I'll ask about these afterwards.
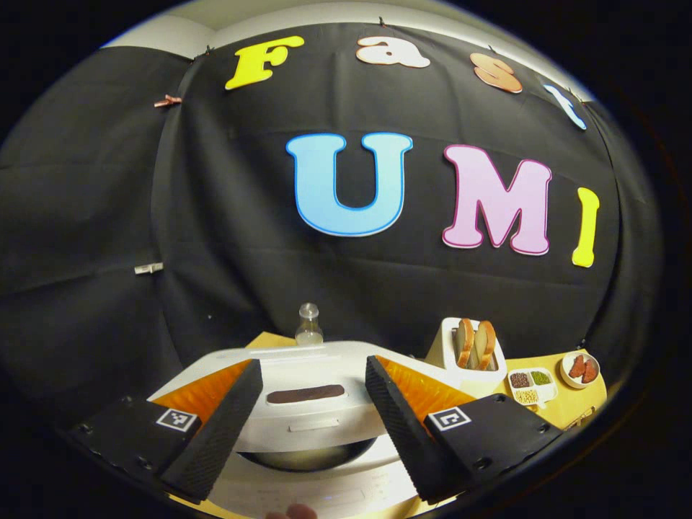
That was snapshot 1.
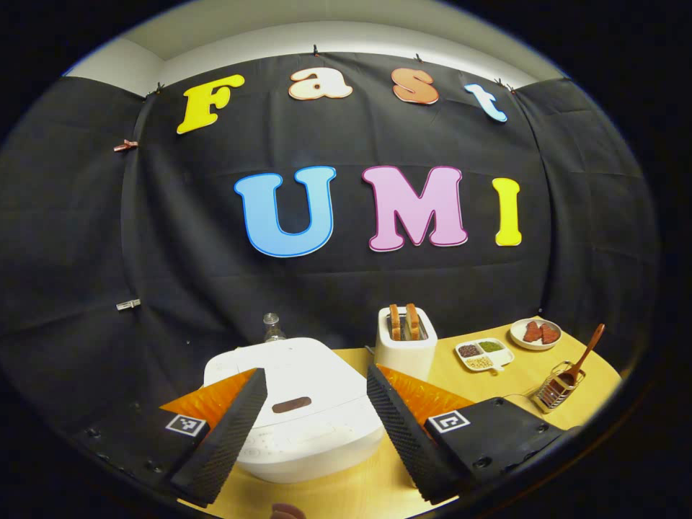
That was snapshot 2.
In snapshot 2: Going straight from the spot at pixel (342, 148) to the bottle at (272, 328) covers 0.654m.
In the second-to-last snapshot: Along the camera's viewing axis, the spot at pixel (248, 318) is 0.673m out.
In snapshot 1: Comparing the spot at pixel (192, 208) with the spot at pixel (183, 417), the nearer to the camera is the spot at pixel (183, 417).
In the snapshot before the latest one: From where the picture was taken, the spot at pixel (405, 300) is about 0.580m away.
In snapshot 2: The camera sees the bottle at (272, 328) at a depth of 0.528m.
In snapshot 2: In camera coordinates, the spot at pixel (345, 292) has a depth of 0.720m.
